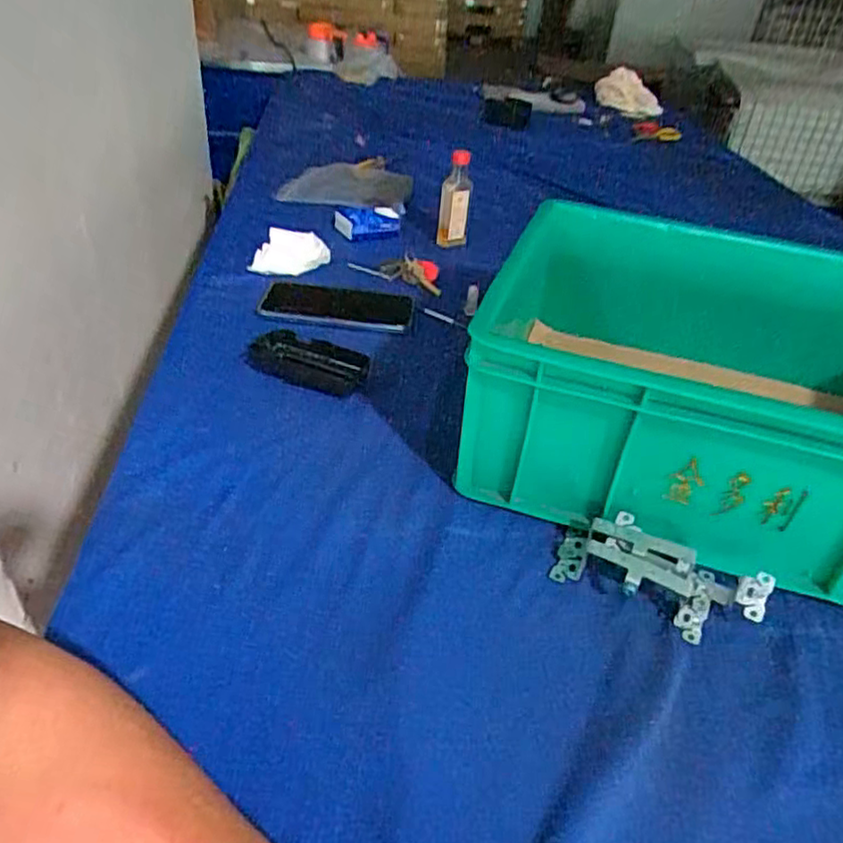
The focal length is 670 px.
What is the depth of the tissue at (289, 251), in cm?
79.9
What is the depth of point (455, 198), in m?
0.88
